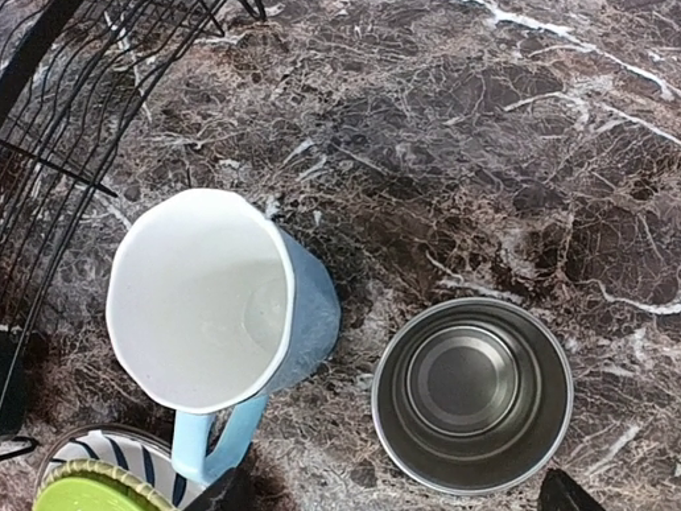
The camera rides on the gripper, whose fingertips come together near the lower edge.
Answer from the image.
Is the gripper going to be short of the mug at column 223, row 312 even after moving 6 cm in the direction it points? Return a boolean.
True

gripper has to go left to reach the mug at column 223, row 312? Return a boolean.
True

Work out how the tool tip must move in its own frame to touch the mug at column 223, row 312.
Left by 9.3 cm, then down by 3.4 cm, then forward by 13.5 cm

